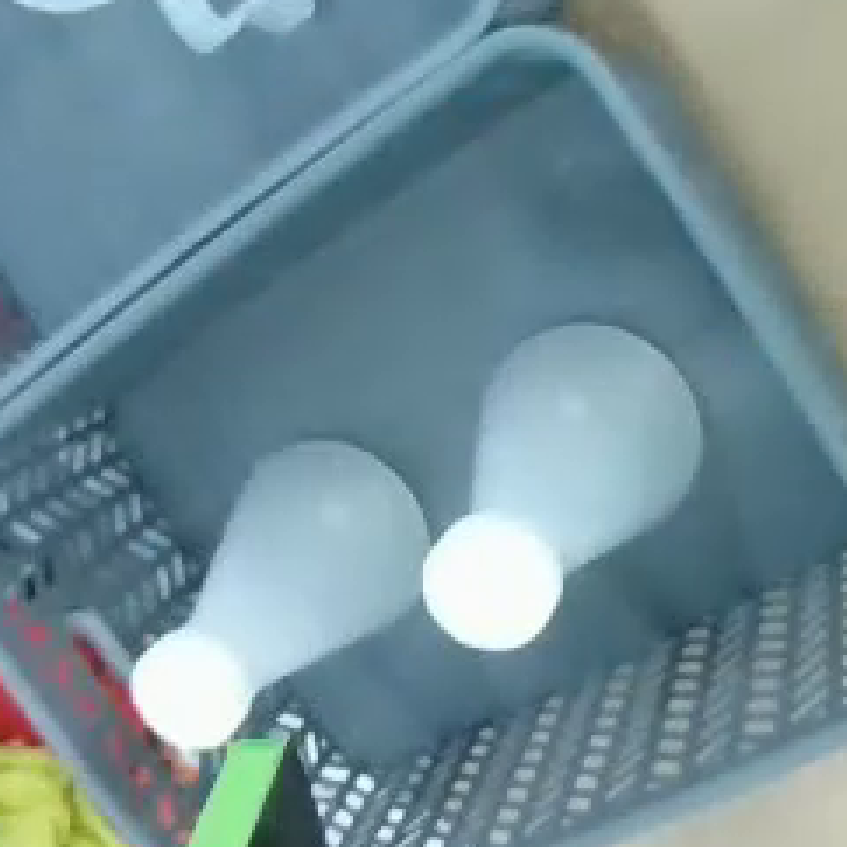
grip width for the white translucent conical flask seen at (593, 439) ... 61 millimetres
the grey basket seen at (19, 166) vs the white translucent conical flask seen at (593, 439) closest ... the white translucent conical flask
